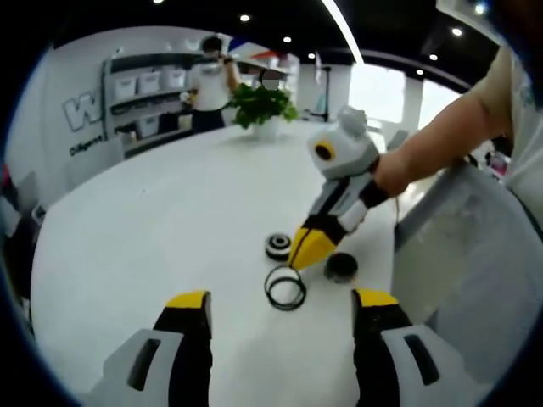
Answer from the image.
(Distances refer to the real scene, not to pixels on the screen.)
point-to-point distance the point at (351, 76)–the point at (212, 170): 535.3 cm.
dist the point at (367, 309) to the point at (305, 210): 27.2 cm.
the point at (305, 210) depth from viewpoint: 34.4 cm.
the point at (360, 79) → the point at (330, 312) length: 559.5 cm.
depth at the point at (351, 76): 377.0 cm.
